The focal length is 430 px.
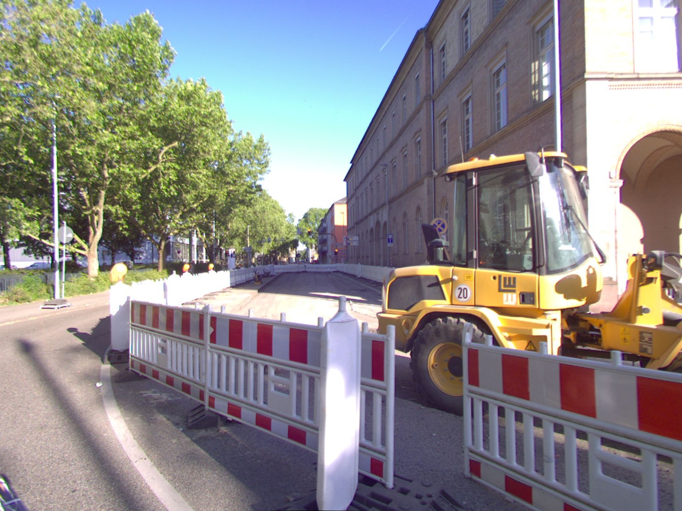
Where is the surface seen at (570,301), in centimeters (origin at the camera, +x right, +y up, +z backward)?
(218, -43, -422)

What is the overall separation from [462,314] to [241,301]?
1390 centimetres

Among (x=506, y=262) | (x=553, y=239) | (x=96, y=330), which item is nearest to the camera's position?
(x=553, y=239)

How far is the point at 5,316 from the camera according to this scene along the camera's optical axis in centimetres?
1249

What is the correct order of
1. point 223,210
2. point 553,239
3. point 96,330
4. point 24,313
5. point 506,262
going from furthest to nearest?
point 223,210 > point 24,313 > point 96,330 > point 506,262 > point 553,239

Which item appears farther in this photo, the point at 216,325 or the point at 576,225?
the point at 216,325

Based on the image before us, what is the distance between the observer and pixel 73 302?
17.6 metres

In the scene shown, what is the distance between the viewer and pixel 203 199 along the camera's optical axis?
3532cm

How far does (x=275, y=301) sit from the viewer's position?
18.6 m

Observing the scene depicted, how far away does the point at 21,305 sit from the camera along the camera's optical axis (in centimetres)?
1571

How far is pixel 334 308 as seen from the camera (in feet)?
52.5

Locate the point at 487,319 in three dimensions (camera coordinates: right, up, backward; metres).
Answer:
(1.59, -0.68, -4.76)

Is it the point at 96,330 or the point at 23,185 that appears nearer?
the point at 96,330

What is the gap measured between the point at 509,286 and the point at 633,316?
1.12 metres

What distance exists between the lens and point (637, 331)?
3.97 meters

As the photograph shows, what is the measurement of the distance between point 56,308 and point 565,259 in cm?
1559

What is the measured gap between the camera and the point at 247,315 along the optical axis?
13.7 meters

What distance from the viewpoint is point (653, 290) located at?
398 cm

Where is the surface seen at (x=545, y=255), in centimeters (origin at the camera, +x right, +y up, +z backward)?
(197, 0, -425)

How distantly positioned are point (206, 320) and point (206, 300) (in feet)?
21.1

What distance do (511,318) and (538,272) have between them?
516 millimetres

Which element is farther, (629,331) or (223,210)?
(223,210)

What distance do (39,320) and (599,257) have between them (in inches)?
565
